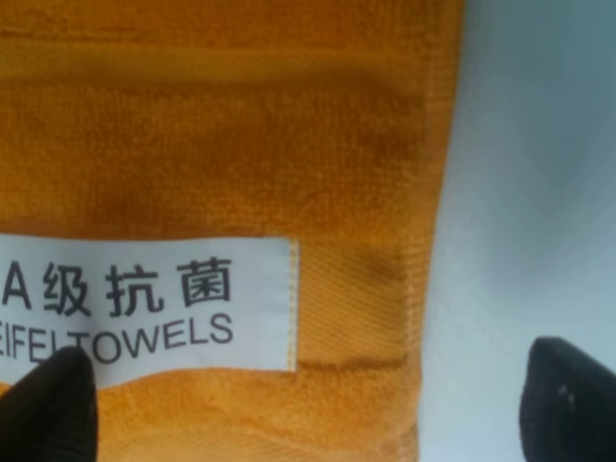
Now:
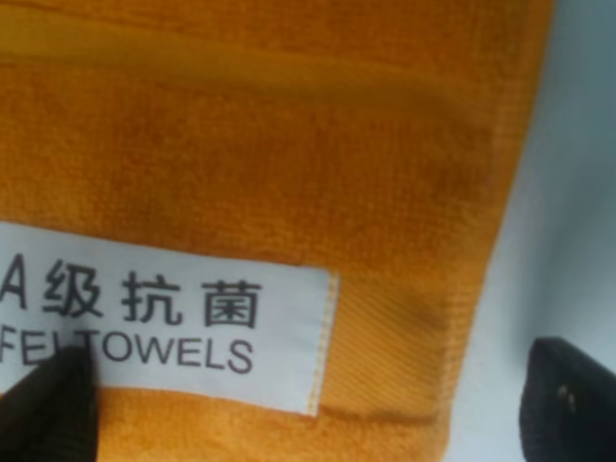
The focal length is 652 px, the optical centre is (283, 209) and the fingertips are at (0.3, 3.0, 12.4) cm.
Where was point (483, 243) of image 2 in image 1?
[428, 197]
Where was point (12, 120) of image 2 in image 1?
out of view
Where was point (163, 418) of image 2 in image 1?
[162, 392]
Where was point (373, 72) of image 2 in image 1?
[312, 56]
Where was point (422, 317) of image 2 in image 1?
[379, 271]
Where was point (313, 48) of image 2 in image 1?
[256, 41]
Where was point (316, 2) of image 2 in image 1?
[253, 0]
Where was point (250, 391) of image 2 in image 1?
[234, 358]
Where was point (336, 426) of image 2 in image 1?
[313, 378]
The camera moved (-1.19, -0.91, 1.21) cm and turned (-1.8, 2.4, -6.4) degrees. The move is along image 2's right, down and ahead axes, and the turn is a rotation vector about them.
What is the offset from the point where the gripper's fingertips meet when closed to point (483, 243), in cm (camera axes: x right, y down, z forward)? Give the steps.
Match in image 1: (428, 197)
Lens distortion: small
Corrected for the turn = (428, 197) rotated by (1.8, -2.4, 6.4) degrees = (401, 191)
Disparity in x = 401 − 483 = -82 px
Pixels from centre = 401 − 283 = 118 px
Depth = (focal length × move right − pixels from centre × move ahead) ÷ disparity = (652 × (-1.19) − 118 × 1.21) ÷ (-82) = (-775.88 − 142.78) ÷ (-82) = -918.66 ÷ (-82) = 11.2 cm
Right of the camera = (x − centre x) × depth ÷ focal length = (483 − 283) × 11.2 ÷ 652 = 3.4 cm
Down from the camera = (y − centre y) × depth ÷ focal length = (243 − 209) × 11.2 ÷ 652 = 0.6 cm
From the fingertips = (right, down, depth) − fingertips = (3.4, 0.6, 11.2) − (0.3, 3.0, 12.4) = (3.1, -2.4, -1.2) cm
Between the fingers? no
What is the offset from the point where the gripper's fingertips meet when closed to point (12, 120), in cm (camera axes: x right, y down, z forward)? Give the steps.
Match in image 1: out of view, so can't triangulate
Depth ≈ 11.5 cm
Right of the camera = (x − centre x) × depth ÷ focal length = (12 − 283) × 11.5 ÷ 652 = -4.8 cm
Down from the camera = (y − centre y) × depth ÷ focal length = (120 − 209) × 11.5 ÷ 652 = -1.6 cm
From the fingertips = (right, down, depth) − fingertips = (-4.8, -1.6, 11.5) − (0.3, 3.0, 12.4) = (-5.1, -4.6, -0.9) cm
Between the fingers? no
